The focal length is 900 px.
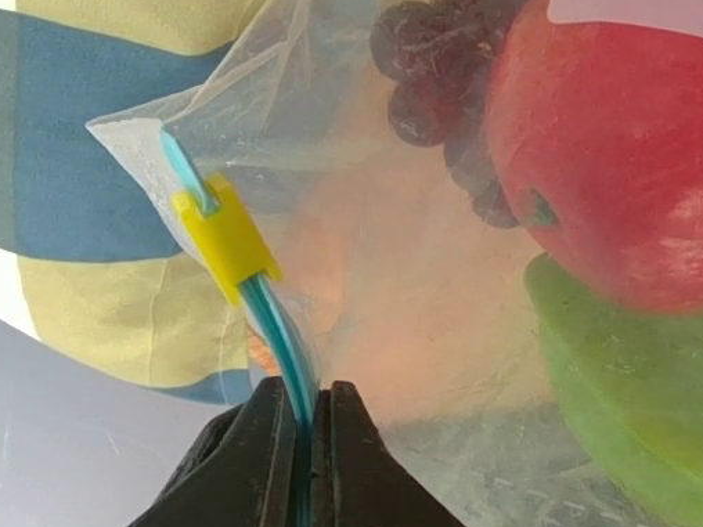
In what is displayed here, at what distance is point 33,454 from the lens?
67.4cm

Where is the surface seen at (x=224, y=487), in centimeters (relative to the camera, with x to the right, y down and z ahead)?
(-1.4, 2.5, 9.6)

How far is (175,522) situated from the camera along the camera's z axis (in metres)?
0.09

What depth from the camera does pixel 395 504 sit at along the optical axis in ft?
0.30

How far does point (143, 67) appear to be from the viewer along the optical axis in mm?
311

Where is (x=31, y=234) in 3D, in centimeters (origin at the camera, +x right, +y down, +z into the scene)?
(-14.7, -1.3, 40.3)

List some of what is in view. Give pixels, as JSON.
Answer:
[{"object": "red apple", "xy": [677, 147]}]

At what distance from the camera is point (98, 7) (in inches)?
11.24

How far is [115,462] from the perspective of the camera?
2.301 feet

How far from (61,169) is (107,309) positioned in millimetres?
135

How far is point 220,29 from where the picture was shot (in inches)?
11.93

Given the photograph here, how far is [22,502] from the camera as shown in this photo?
66.2 centimetres
